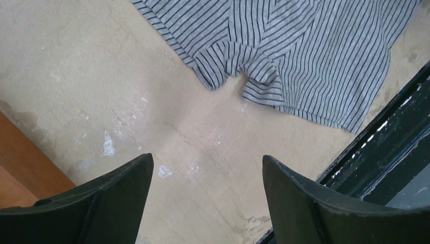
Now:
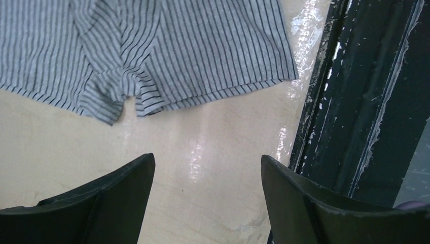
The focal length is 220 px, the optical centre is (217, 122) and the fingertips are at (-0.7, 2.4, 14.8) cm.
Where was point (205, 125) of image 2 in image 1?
[277, 130]
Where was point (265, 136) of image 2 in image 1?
[309, 159]
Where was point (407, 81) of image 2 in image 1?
[403, 165]
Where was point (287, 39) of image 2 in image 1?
[369, 106]
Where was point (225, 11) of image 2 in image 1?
[344, 59]
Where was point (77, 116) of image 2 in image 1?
[179, 62]
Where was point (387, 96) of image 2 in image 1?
[389, 169]
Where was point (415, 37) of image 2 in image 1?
[422, 142]
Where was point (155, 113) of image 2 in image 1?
[264, 105]
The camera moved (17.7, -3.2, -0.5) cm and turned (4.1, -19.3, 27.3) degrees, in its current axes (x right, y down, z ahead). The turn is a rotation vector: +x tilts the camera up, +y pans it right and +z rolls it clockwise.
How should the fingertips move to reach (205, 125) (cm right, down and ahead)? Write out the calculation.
Match in image 1: (277, 130)
Lens distortion: small
Corrected for the turn = (277, 130) rotated by (-4.1, 19.3, -27.3) degrees = (366, 95)
Parallax in x = 366 - 205 = 161 px
Pixels from centre = 366 - 217 = 149 px
Depth = (focal length * move right - pixels from centre * move ahead) / parallax = (220 * 17.7 - 149 * (-0.5)) / 161 = (3894 - (-74.5)) / 161 = 3968.5 / 161 = 24.6 cm
Right of the camera = (x - centre x) * depth / focal length = (205 - 217) * 24.6 / 220 = -1.3 cm
Down from the camera = (y - centre y) * depth / focal length = (125 - 122) * 24.6 / 220 = 0.3 cm
Offset = (right, down, depth) - fingertips = (-1.3, 0.3, 24.6) - (-0.7, 2.4, 14.8) = (-0.6, -2.1, 9.8) cm
Would closing now pinch that exact spot? no
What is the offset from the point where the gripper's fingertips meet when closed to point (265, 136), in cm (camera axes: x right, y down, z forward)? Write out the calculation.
Match in image 1: (309, 159)
Lens distortion: small
Corrected for the turn = (309, 159) rotated by (-4.1, 19.3, -27.3) degrees = (427, 107)
Parallax in x = 427 - 265 = 162 px
Pixels from centre = 427 - 217 = 210 px
Depth = (focal length * move right - pixels from centre * move ahead) / parallax = (220 * 17.7 - 210 * (-0.5)) / 162 = (3894 - (-105)) / 162 = 3999 / 162 = 24.7 cm
Right of the camera = (x - centre x) * depth / focal length = (265 - 217) * 24.7 / 220 = 5.4 cm
Down from the camera = (y - centre y) * depth / focal length = (136 - 122) * 24.7 / 220 = 1.6 cm
Offset = (right, down, depth) - fingertips = (5.4, 1.6, 24.7) - (-0.7, 2.4, 14.8) = (6.1, -0.8, 9.9) cm
Would closing now pinch that exact spot? no
